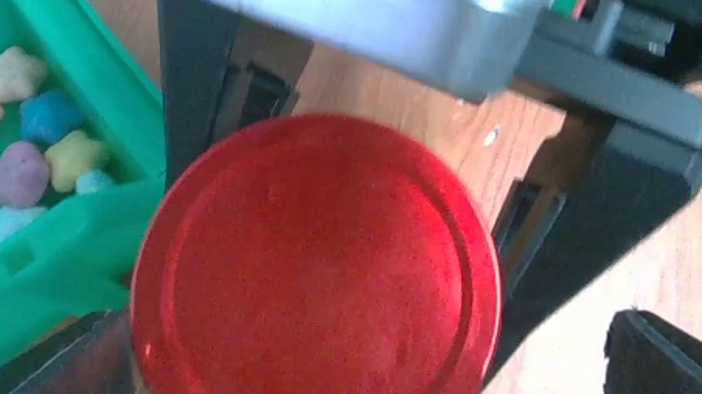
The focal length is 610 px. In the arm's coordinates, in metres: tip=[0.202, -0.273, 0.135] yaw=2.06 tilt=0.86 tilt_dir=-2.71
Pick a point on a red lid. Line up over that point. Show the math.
Red lid: pixel (314, 314)
Where the gripper would land: (368, 352)
Offset right in the picture ≈ -0.009 m
Offset up in the picture ≈ 0.006 m
Picture right, in the arm's axes = (cos(yaw), sin(yaw)) = (cos(2.06), sin(2.06)) = (-0.470, 0.883)
Picture up, in the arm's axes = (-sin(yaw), cos(yaw)) = (-0.883, -0.470)
Move = offset right × picture right + offset up × picture up = -0.009 × (-0.470, 0.883) + 0.006 × (-0.883, -0.470) = (-0.001, -0.011) m
Target = tip + move = (0.202, -0.273) + (-0.001, -0.011) = (0.201, -0.284) m
Distance to move = √((-0.001)² + (-0.011)²) = 0.011 m
Lined up before moving (within 0.02 m)? 0.011 < 0.02, so yes
